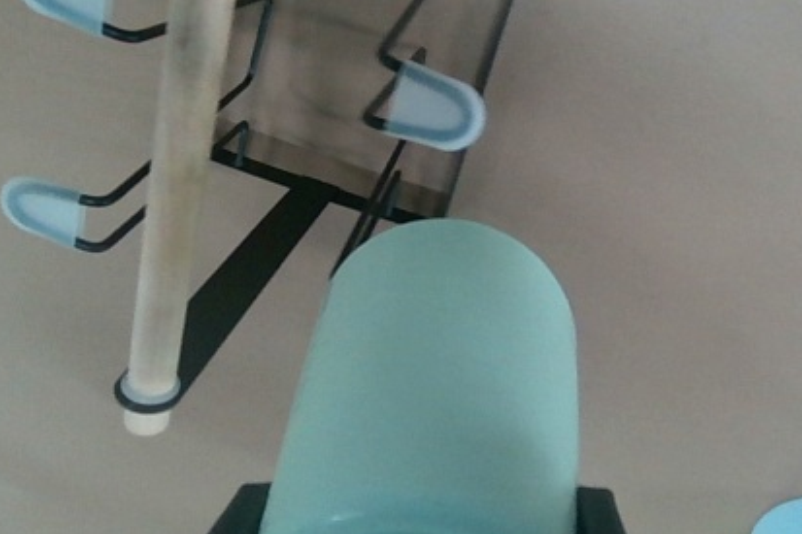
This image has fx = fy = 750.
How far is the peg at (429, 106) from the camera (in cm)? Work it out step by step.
Actual size: about 2.0 cm
Edges: (414, 142), (444, 75)
Apparent size = sqrt((444 - 414)^2 + (142 - 75)^2) = 73 px
Depth = focal length * actual size / apparent size = 750 * 2.0 / 73 = 20.5 cm
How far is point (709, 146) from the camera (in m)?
0.348
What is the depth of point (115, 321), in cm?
44.2
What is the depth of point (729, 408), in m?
0.415
